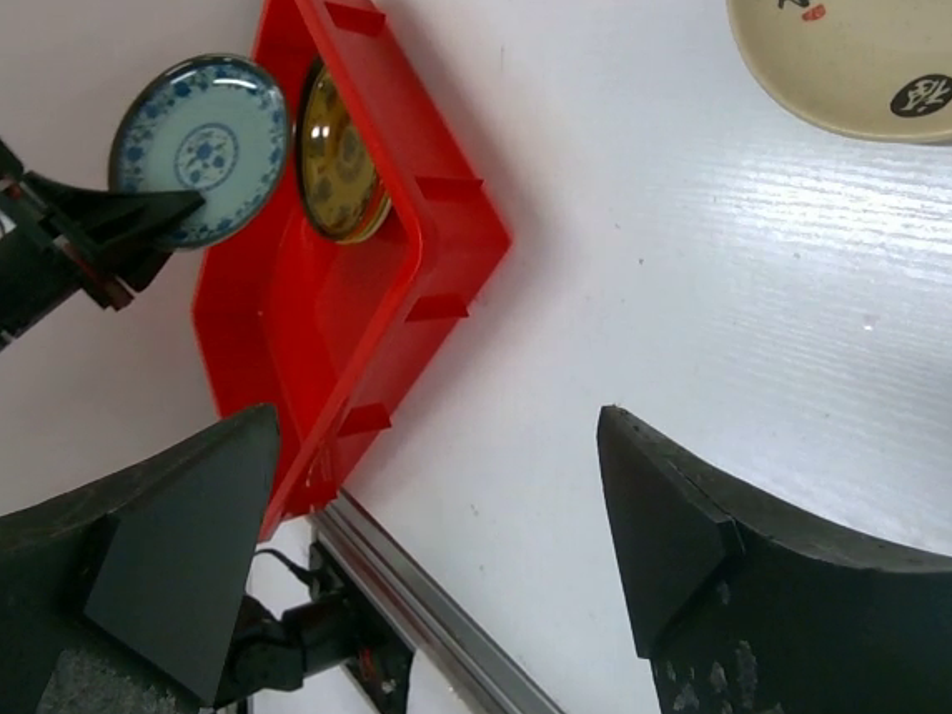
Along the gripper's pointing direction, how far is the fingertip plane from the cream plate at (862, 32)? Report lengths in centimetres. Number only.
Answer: 14.9
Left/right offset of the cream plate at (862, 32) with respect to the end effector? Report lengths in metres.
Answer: right by 0.147
